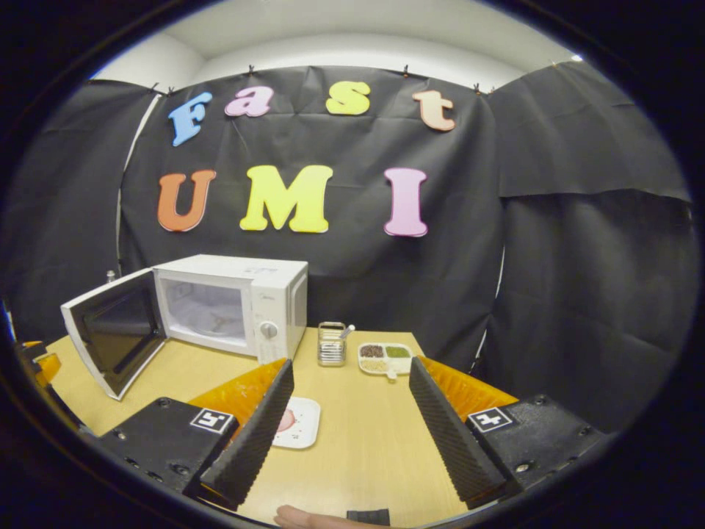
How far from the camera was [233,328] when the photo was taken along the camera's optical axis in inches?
23.61

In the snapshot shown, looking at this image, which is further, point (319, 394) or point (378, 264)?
point (378, 264)

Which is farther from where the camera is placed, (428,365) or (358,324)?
(358,324)

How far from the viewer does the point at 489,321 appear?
2.898ft

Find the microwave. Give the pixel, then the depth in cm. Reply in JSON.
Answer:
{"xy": [261, 294], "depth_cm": 48.9}

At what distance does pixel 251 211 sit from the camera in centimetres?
83.5

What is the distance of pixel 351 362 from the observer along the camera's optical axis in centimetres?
60.3

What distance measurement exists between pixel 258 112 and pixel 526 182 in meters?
1.153

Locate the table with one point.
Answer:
(355, 449)

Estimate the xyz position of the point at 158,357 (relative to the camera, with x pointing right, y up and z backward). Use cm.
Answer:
(-54.9, -29.9, -44.7)

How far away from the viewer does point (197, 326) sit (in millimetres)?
595

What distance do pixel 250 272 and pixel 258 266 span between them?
0.314 ft

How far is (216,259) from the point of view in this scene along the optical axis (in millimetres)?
727

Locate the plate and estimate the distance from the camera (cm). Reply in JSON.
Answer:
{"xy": [304, 425], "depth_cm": 33.8}

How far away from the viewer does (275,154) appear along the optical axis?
0.807m

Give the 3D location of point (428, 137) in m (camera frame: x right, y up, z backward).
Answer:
(0.320, 0.596, -0.811)

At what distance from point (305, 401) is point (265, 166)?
35.70 inches

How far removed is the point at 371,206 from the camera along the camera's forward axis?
2.772 ft

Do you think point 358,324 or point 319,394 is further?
point 358,324

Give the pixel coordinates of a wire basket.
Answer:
(331, 342)

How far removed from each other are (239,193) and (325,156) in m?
0.375
